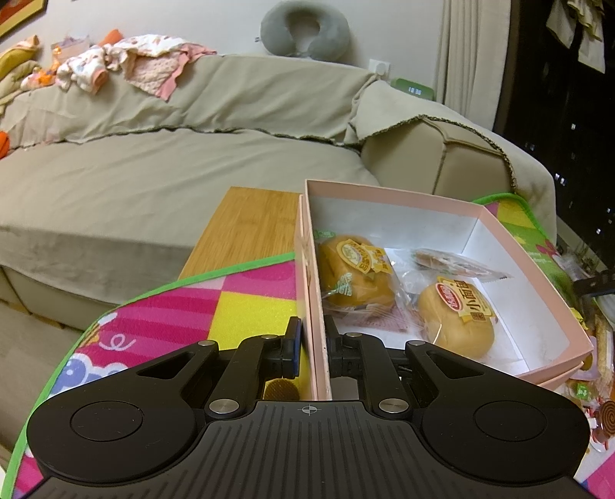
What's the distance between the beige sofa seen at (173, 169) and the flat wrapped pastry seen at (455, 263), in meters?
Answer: approx 0.581 m
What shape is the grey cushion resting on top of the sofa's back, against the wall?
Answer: A U shape
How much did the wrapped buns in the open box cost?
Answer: Can't tell from the photo.
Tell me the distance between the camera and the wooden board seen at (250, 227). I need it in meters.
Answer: Approximately 0.314 m.
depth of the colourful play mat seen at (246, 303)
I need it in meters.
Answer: 0.211 m or so.
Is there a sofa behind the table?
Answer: Yes, there is.
